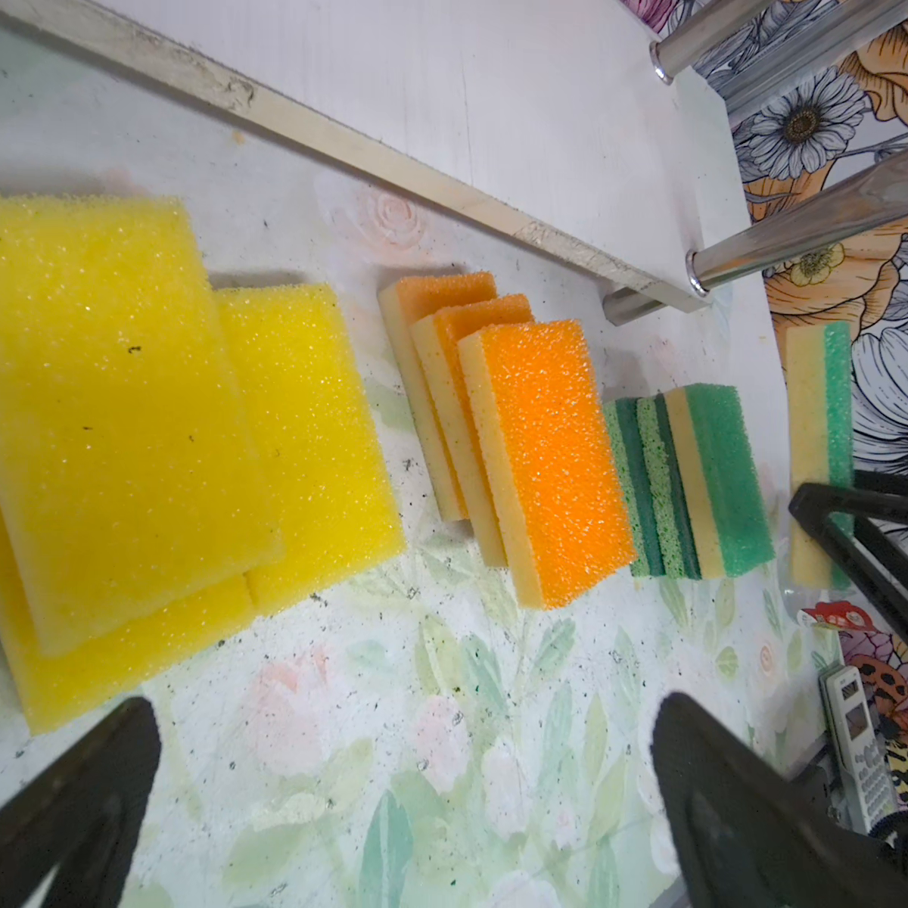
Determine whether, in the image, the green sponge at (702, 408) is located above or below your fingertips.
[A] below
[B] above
B
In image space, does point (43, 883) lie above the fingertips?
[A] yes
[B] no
B
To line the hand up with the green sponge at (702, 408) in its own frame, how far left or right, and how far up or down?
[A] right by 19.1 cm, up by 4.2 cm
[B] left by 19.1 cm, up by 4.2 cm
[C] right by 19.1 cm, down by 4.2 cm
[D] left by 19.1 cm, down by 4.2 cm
C
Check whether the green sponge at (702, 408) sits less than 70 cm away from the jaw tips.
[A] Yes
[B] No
A
